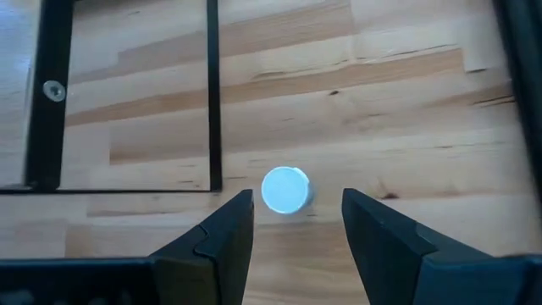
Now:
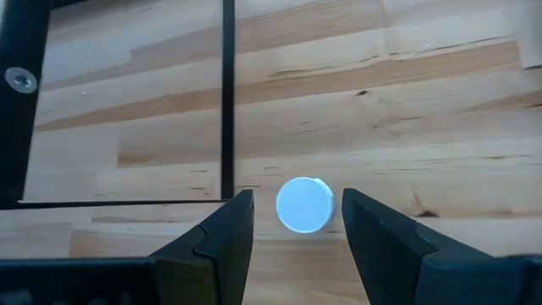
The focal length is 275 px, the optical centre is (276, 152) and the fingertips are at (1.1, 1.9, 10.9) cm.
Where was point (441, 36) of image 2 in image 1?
[401, 43]
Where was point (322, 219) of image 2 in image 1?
[300, 203]
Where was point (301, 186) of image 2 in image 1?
[282, 175]
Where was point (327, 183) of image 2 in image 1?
[304, 171]
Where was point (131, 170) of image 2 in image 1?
[124, 167]
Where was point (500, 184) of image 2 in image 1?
[450, 169]
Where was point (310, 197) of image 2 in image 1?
[289, 184]
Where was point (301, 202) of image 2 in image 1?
[281, 189]
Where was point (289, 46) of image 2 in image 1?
[268, 50]
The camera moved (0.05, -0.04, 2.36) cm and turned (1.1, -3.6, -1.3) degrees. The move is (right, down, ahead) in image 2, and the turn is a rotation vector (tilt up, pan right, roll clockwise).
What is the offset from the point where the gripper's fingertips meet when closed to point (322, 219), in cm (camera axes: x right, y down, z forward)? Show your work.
In image 1: (300, 203)
Lens distortion: small, but there's too little parallax to triangulate reliably
Estimated depth ≈ 12.5 cm
Right of the camera = (x - centre x) × depth / focal length = (322 - 276) × 12.5 / 275 = 2.1 cm
Down from the camera = (y - centre y) × depth / focal length = (219 - 152) × 12.5 / 275 = 3.0 cm
From the fingertips = (right, down, depth) - fingertips = (2.1, 3.0, 12.5) - (1.1, 1.9, 10.9) = (1.0, 1.1, 1.6) cm
Between the fingers? maybe
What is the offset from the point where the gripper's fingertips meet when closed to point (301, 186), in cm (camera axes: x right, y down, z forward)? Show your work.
In image 1: (282, 175)
Lens distortion: small
Corrected for the turn = (282, 175) rotated by (-1.1, 3.6, 1.3) degrees = (299, 181)
Parallax in y = 181 - 186 = -5 px, too small to triangulate
Estimated depth ≈ 13.0 cm
Right of the camera = (x - centre x) × depth / focal length = (301 - 276) × 13.0 / 275 = 1.2 cm
Down from the camera = (y - centre y) × depth / focal length = (186 - 152) × 13.0 / 275 = 1.6 cm
From the fingertips = (right, down, depth) - fingertips = (1.2, 1.6, 13.0) - (1.1, 1.9, 10.9) = (0.1, -0.3, 2.1) cm
Between the fingers? no
